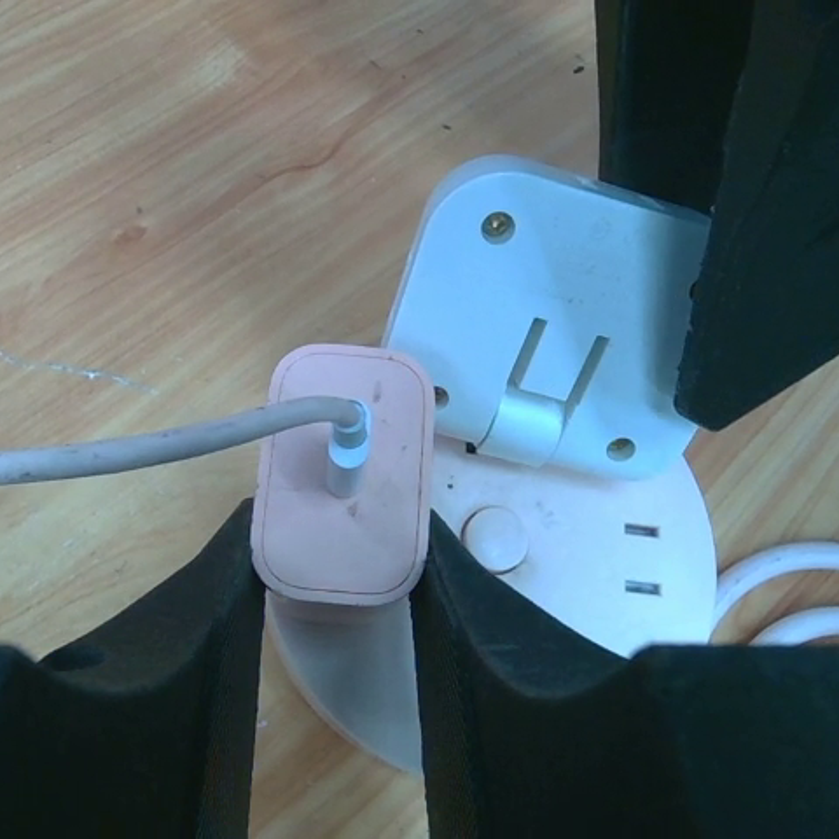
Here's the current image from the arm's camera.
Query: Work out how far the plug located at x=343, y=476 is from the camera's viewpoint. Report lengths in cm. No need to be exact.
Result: 11
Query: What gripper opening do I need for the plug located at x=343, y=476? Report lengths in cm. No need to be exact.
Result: 3
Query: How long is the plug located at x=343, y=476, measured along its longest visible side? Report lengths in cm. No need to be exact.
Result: 4
